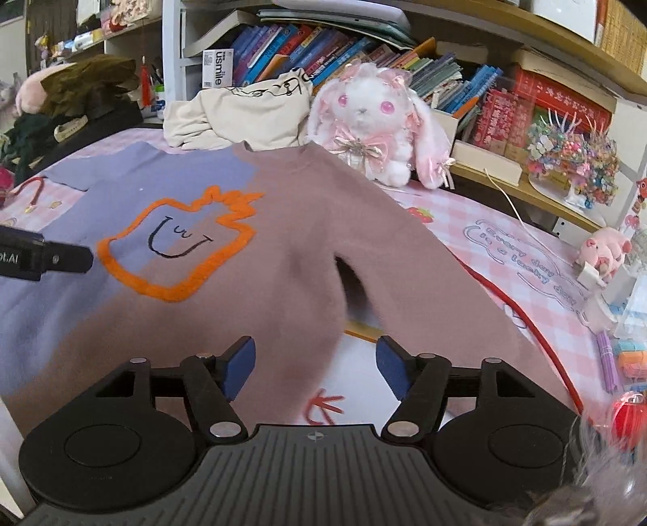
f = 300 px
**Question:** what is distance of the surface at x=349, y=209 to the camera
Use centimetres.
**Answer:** 32.5

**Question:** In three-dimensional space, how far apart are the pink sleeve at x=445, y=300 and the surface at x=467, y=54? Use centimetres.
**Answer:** 48.7

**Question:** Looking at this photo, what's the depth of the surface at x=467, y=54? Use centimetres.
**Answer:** 40.0

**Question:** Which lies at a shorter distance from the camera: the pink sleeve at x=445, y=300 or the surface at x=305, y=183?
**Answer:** pink sleeve at x=445, y=300

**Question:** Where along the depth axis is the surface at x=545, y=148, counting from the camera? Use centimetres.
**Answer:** 35.7

